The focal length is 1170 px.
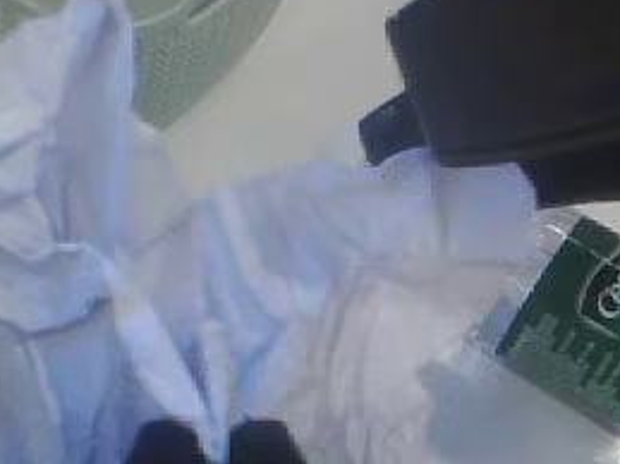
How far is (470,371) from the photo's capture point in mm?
445

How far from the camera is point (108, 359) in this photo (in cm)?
13.4

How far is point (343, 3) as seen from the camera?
547 mm

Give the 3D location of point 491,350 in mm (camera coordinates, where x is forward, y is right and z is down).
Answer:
(451, 67, 44)

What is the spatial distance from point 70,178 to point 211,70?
1.098ft

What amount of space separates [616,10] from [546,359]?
0.263 meters

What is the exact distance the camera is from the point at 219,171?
479 millimetres

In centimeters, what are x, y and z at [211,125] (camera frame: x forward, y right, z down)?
(49.3, -4.1, -4.5)

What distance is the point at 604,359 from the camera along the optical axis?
40.3 centimetres

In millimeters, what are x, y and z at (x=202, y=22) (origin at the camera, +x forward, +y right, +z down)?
(425, -39, -76)

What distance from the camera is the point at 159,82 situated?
440mm

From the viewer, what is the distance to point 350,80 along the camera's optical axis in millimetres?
520

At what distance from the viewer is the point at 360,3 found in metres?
0.548

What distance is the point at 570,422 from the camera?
1.445 feet

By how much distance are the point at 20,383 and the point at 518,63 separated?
8.4 cm

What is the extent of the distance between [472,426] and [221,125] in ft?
0.528
